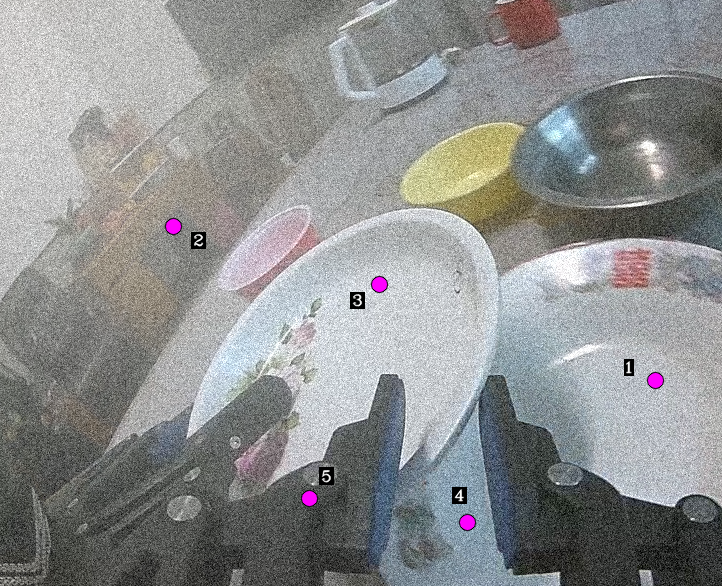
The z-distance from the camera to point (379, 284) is twenty centimetres.
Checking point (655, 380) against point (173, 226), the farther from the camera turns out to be point (173, 226).
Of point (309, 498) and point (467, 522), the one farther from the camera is point (467, 522).
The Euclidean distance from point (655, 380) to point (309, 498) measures seventeen centimetres.
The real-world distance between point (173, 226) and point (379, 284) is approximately three hundred nineteen centimetres.
